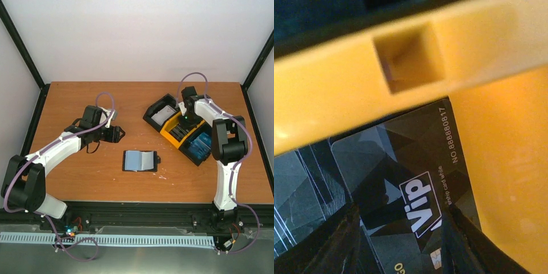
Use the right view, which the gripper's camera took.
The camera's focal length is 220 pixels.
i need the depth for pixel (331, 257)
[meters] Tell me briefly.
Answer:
Looking through the camera, pixel (331, 257) is about 0.059 meters away.
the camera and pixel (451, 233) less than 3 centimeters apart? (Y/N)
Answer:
N
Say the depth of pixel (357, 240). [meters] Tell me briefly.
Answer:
Pixel (357, 240) is at a depth of 0.088 meters.
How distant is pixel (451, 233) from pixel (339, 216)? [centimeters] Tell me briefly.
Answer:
A straight line from pixel (339, 216) to pixel (451, 233) would be 3.9 centimeters long.
